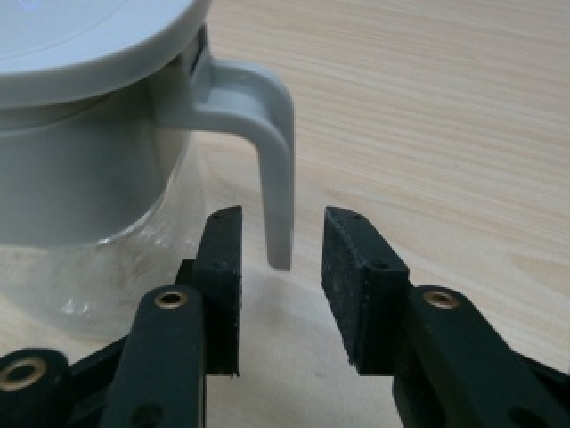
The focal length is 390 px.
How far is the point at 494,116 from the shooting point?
24.7 centimetres

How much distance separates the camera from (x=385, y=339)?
0.258 feet

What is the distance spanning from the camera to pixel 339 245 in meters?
0.093

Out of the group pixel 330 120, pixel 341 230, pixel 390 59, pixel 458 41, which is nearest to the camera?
pixel 341 230

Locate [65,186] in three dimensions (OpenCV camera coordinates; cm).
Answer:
(-4.8, -0.6, 7.9)

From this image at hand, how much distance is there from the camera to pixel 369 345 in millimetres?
79

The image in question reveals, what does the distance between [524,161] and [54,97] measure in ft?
0.769

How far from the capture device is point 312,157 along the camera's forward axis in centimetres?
21.4

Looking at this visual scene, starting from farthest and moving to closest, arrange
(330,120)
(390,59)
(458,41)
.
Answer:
(458,41)
(390,59)
(330,120)

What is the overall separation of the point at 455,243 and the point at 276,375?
10.2 centimetres

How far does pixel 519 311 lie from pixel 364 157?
10.2 centimetres

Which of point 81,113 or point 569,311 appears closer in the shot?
point 81,113

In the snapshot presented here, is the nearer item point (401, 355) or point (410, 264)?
point (401, 355)

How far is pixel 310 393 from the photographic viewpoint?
13.9 centimetres

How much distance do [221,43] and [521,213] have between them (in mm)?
225

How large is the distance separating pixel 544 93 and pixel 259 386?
0.855 ft

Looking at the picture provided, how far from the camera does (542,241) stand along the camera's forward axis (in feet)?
0.621

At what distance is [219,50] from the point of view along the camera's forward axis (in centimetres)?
28.1

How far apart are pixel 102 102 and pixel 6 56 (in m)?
0.017

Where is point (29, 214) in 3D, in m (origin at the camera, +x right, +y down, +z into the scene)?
(-0.058, 0.000, 0.082)

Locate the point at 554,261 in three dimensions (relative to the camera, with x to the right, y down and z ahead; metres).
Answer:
(0.119, 0.021, 0.183)

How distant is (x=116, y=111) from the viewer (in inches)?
2.99

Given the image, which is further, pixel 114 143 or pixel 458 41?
pixel 458 41
